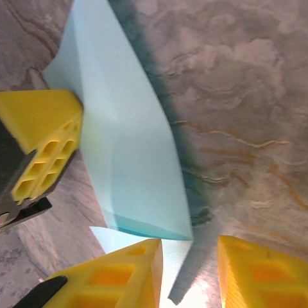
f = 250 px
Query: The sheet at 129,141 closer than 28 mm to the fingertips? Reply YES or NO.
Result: NO
